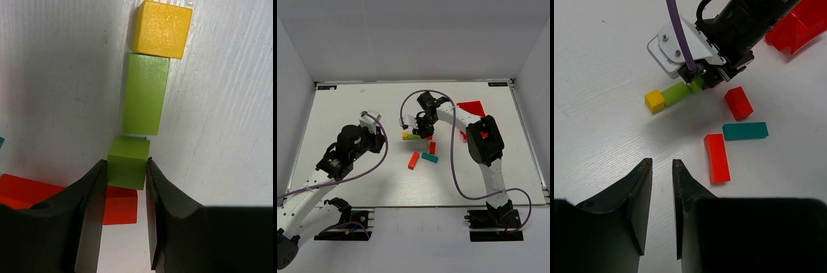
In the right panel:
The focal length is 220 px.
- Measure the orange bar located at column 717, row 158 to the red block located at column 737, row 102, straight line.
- 10.6 centimetres
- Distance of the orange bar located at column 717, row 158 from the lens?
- 34.8 centimetres
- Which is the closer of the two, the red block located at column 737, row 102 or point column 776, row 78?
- The red block located at column 737, row 102
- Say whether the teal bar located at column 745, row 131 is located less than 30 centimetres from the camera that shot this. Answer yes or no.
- No
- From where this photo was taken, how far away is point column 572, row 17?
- 39.5 centimetres
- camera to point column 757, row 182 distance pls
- 37.5 centimetres
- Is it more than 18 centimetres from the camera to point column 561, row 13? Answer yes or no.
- Yes
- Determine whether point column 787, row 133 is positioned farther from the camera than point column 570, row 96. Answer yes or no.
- Yes
